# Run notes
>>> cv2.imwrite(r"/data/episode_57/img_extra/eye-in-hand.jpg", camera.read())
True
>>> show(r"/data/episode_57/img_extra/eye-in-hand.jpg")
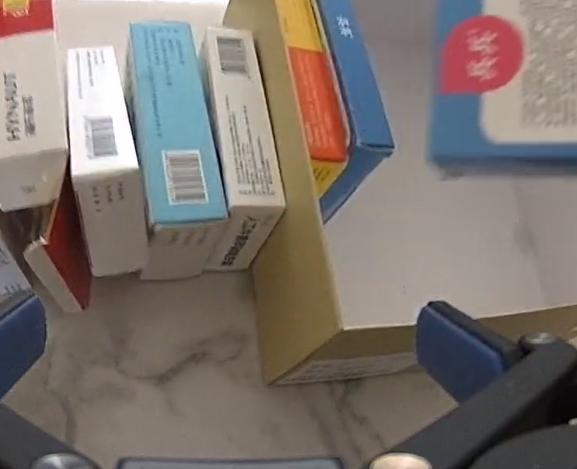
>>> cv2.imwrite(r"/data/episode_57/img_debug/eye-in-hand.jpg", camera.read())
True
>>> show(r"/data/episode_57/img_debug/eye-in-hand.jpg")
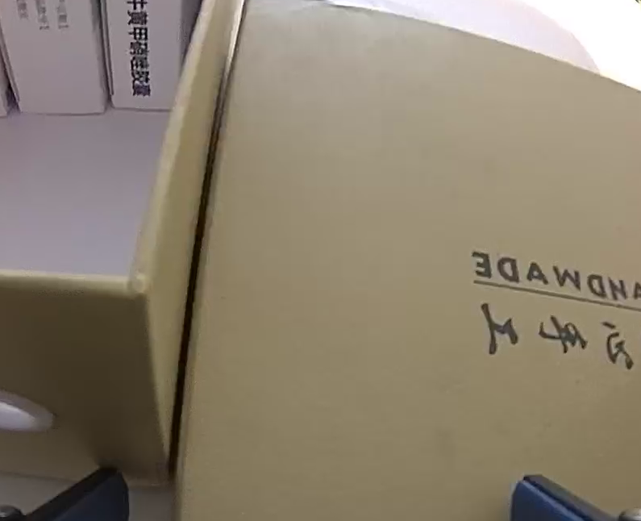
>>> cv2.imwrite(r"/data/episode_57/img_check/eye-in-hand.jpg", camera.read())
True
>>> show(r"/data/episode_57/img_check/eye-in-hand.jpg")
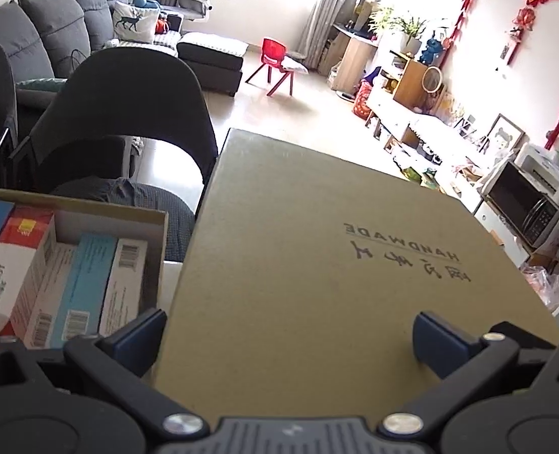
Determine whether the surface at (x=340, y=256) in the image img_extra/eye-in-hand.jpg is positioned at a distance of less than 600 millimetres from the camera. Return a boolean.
true
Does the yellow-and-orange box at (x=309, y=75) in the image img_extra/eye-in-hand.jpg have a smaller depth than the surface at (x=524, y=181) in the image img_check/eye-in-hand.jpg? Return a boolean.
true
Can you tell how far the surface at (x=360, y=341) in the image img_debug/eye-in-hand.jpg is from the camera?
161 millimetres
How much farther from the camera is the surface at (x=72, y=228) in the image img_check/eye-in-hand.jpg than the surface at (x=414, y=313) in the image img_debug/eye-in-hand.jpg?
164 millimetres
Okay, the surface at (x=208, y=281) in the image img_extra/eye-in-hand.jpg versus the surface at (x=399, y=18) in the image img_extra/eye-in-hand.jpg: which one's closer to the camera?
the surface at (x=208, y=281) in the image img_extra/eye-in-hand.jpg
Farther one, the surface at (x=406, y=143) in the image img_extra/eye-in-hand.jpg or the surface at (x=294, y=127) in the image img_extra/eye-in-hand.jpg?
the surface at (x=406, y=143) in the image img_extra/eye-in-hand.jpg
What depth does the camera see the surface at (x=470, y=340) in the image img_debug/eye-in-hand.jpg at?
169 millimetres
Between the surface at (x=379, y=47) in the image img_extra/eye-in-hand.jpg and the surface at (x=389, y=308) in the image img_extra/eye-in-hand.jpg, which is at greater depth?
the surface at (x=379, y=47) in the image img_extra/eye-in-hand.jpg
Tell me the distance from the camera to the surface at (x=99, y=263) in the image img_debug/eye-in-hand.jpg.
206 millimetres
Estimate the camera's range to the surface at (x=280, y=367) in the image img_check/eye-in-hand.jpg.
117 millimetres
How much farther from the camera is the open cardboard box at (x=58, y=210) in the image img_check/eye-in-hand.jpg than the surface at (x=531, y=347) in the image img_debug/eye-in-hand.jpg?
148 millimetres
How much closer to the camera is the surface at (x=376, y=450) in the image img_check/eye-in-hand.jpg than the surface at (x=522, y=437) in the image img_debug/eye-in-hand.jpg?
102 millimetres
